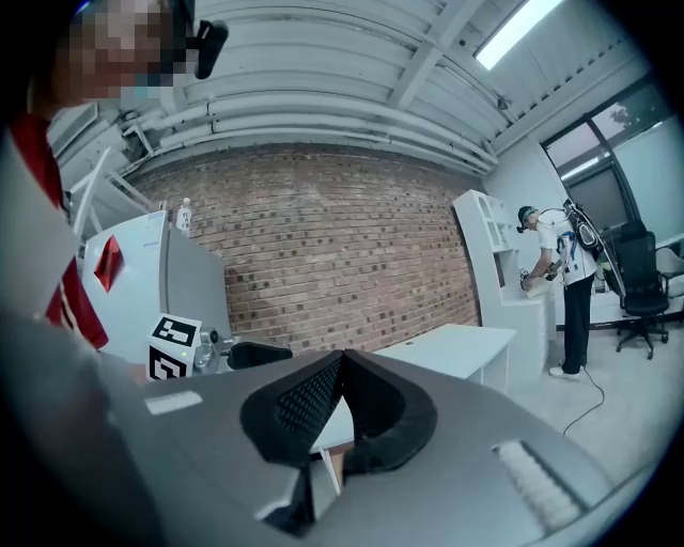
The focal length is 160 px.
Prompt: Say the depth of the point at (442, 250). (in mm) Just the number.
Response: 1368

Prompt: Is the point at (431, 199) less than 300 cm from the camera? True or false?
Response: True

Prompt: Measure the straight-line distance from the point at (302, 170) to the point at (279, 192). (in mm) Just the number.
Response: 285

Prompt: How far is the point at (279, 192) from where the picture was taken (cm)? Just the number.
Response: 105.4

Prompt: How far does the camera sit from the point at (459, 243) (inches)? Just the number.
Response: 57.2

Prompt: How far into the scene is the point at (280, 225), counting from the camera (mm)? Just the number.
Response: 1018

